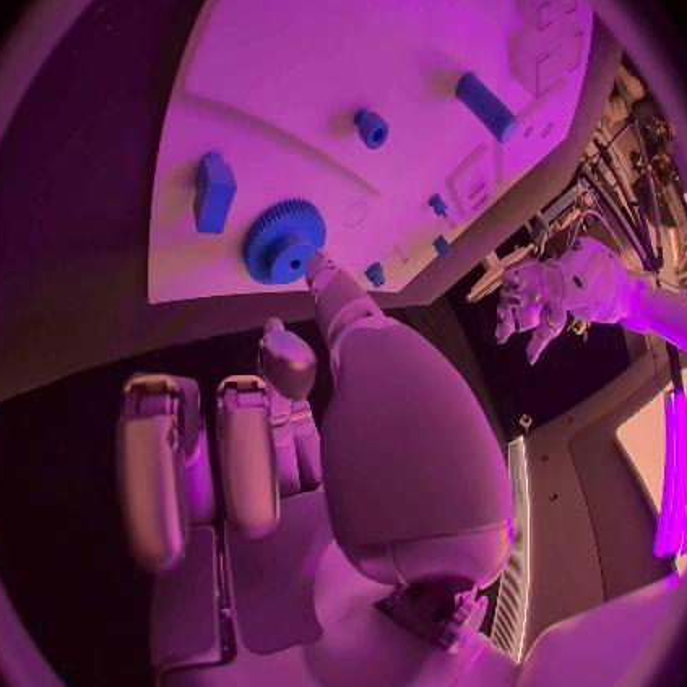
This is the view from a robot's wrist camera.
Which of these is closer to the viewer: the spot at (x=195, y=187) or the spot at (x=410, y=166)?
the spot at (x=195, y=187)
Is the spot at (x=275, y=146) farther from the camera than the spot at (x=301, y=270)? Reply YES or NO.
NO
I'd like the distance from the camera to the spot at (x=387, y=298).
42.8 centimeters
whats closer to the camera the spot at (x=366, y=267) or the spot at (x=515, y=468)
the spot at (x=366, y=267)
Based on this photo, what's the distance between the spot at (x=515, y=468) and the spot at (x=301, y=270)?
290.6 centimeters
